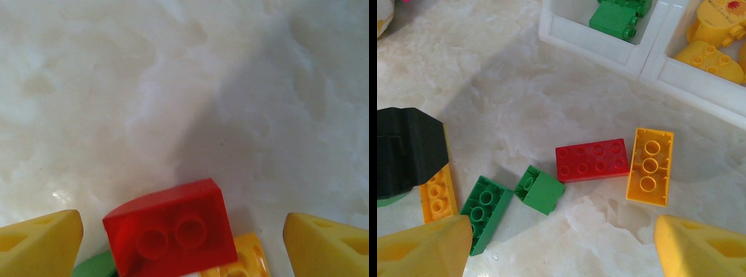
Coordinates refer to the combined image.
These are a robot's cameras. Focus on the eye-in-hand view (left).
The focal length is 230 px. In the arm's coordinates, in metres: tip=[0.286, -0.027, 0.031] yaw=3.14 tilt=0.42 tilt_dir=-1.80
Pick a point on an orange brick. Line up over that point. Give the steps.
Orange brick: pixel (245, 262)
Spot straight below the gripper: (182, 223)
Offset right in the image ≈ 0.030 m
Offset up in the image ≈ -0.024 m
Image right, in the arm's axes = (cos(yaw), sin(yaw)) = (cos(3.14), sin(3.14)) = (-1.000, 0.002)
Image up, in the arm's axes = (-sin(yaw), cos(yaw)) = (-0.002, -1.000)
Move = offset right * image right + offset up * image up = 0.030 * (-1.000, 0.002) + (-0.024) * (-0.002, -1.000) = (-0.030, 0.024) m
Goal = tip + move = (0.286, -0.027) + (-0.030, 0.024) = (0.256, -0.003) m
Distance to move = sqrt((-0.030)^2 + 0.024^2) = 0.038 m
Lined up before moving (within 0.02 m)? 0.038 >= 0.02, so no
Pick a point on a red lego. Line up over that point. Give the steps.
Red lego: pixel (172, 230)
Spot straight below the gripper: (182, 223)
Offset right in the image ≈ -0.005 m
Offset up in the image ≈ -0.002 m
Image right, in the arm's axes = (cos(yaw), sin(yaw)) = (cos(3.14), sin(3.14)) = (-1.000, 0.002)
Image up, in the arm's axes = (-sin(yaw), cos(yaw)) = (-0.002, -1.000)
Move = offset right * image right + offset up * image up = -0.005 * (-1.000, 0.002) + (-0.002) * (-0.002, -1.000) = (0.005, 0.002) m
Goal = tip + move = (0.286, -0.027) + (0.005, 0.002) = (0.291, -0.025) m
Distance to move = sqrt(0.005^2 + 0.002^2) = 0.005 m
Lined up before moving (within 0.02 m)? 0.005 < 0.02, so yes
